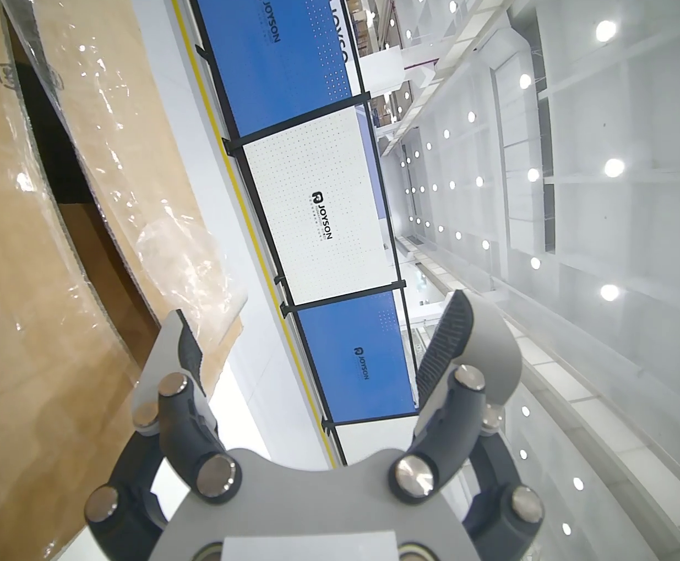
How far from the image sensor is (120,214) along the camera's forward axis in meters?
0.130

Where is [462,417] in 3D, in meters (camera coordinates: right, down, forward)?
(0.031, 0.036, 0.068)

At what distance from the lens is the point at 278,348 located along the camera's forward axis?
2.160m

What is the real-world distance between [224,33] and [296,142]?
91.5 cm

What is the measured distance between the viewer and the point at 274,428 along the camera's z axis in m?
1.828

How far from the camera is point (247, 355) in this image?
1693mm

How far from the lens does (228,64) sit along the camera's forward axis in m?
1.874

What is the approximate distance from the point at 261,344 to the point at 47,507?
1.922 meters

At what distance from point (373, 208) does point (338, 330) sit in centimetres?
116.9

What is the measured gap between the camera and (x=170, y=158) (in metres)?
0.179

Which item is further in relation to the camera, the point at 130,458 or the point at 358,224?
the point at 358,224

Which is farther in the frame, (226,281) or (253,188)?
(253,188)

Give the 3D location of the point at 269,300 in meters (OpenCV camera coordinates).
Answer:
(-0.595, 0.192, 2.169)

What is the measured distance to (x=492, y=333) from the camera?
8.3cm

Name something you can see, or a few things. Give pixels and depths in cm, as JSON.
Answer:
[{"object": "box", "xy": [44, 301], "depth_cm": 8.8}]

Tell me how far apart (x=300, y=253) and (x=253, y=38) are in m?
1.655

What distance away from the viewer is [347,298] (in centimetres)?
245.2
